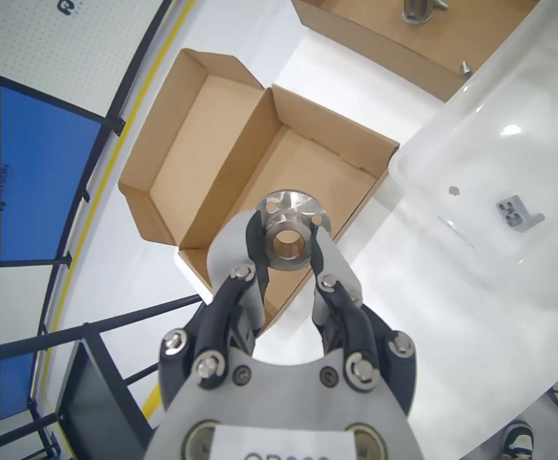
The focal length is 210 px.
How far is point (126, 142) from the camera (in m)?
1.419
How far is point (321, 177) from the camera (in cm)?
33.0
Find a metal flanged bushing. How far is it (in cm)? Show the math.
Pixel: (289, 213)
Edges: (287, 190), (305, 267)
Apparent span = √((305 - 287)² + (267 - 190)²) = 79 px
Real span ≈ 5.3 cm
Distance from the camera = focal length · real span / apparent span = 210 · 5.3 / 79 = 14.1 cm
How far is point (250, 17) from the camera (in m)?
1.081
